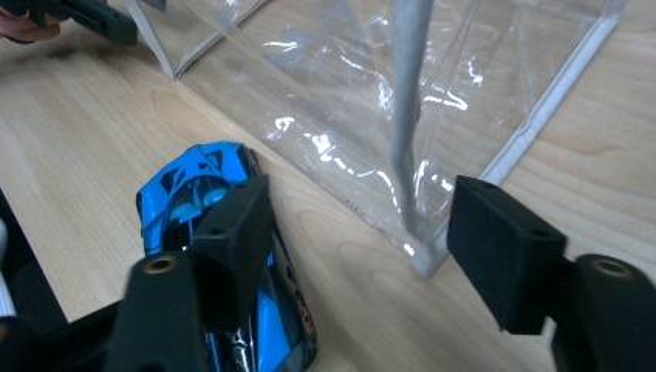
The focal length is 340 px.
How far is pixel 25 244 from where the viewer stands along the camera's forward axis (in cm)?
26.0

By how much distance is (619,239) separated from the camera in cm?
14.9

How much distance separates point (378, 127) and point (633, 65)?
0.150m

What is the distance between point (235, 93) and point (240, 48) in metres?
0.052

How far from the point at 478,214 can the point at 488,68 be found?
163 millimetres

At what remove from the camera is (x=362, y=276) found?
6.40 inches

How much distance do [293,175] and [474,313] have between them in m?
0.118

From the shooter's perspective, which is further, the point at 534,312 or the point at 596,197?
the point at 596,197

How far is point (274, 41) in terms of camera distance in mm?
269

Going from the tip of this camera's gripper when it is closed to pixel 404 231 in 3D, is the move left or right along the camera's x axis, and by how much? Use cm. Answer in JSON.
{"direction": "right", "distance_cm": 3.0}

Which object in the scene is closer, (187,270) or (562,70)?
(187,270)

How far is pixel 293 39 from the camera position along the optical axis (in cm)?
26.6

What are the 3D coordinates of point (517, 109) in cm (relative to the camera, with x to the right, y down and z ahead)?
(11.0, -4.4, 19.4)

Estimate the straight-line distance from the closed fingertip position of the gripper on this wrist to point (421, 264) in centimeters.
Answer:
6.8

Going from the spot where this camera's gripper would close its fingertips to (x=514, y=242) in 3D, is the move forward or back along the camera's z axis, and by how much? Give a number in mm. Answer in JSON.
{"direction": "back", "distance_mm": 41}

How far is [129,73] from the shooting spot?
0.286 m

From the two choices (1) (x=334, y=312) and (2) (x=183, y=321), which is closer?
(2) (x=183, y=321)

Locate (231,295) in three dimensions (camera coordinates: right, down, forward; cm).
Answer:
(-2.1, 2.4, 7.3)

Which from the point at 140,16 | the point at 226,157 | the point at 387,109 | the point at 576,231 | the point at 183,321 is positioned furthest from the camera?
the point at 140,16

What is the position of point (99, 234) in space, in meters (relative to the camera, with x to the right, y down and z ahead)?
(-0.140, 0.030, 0.206)

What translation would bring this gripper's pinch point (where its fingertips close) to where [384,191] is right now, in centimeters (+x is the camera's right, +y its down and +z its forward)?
(2.2, -0.3, 7.1)

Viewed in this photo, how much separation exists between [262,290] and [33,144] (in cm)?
25.0

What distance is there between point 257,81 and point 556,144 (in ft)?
0.641

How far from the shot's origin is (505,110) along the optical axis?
0.195 meters

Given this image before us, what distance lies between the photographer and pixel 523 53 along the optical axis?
213 millimetres

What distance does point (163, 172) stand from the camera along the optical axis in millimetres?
195

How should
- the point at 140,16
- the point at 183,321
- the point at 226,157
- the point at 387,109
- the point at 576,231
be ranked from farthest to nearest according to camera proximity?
1. the point at 140,16
2. the point at 387,109
3. the point at 226,157
4. the point at 576,231
5. the point at 183,321
